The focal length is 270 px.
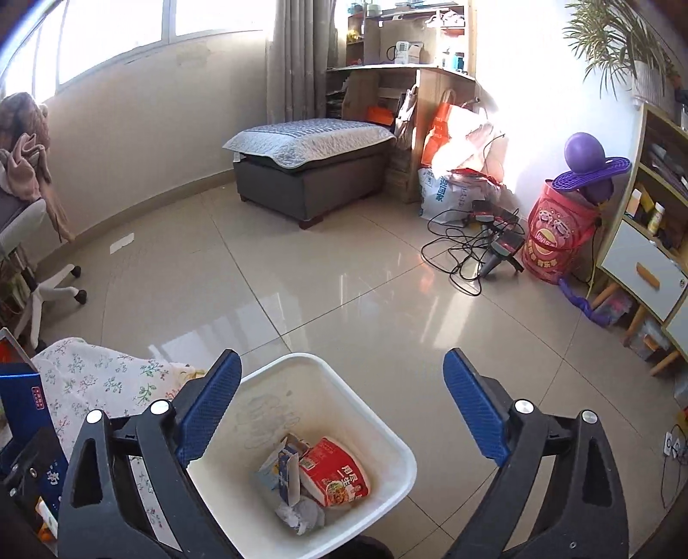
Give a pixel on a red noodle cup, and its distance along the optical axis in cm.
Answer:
[336,471], 34.4 cm

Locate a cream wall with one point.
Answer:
[150,128]

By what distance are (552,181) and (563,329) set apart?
54.3cm

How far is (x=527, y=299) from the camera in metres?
0.75

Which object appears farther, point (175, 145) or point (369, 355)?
point (175, 145)

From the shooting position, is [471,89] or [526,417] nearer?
[526,417]

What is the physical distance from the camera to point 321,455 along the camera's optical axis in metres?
0.37

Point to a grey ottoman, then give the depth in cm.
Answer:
(310, 181), 93.8 cm

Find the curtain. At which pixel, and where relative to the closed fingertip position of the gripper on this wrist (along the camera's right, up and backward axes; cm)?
[297,59], offset (-26.7, 129.3, -97.3)

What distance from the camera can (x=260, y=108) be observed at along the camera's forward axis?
55.36 inches

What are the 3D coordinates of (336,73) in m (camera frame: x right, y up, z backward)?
(-0.050, 1.295, -1.288)

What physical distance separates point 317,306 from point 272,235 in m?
0.44

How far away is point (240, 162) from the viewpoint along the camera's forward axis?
112.2cm

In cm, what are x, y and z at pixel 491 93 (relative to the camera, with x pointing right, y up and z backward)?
(68.6, 87.3, -85.6)

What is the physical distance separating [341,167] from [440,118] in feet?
1.67

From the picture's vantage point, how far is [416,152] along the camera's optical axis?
3.615 ft

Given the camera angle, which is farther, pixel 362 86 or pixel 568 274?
pixel 362 86

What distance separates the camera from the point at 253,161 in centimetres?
106.7

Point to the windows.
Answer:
[128, 34]

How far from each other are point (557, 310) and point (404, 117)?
1001 mm

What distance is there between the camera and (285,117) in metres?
1.31

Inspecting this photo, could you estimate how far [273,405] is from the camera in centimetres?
34.3
